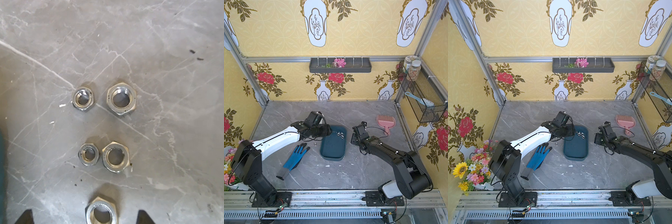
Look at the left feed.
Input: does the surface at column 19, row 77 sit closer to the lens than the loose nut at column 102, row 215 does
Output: no
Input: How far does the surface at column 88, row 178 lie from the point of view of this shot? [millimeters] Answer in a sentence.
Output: The distance from the camera to the surface at column 88, row 178 is 155 millimeters.
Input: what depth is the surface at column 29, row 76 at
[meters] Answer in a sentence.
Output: Looking through the camera, the surface at column 29, row 76 is about 0.17 meters away.
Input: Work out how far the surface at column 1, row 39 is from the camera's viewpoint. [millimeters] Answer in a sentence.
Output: The surface at column 1, row 39 appears at a camera distance of 181 millimeters.
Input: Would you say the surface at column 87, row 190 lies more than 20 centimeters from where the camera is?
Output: no
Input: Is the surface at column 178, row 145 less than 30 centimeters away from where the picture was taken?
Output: yes
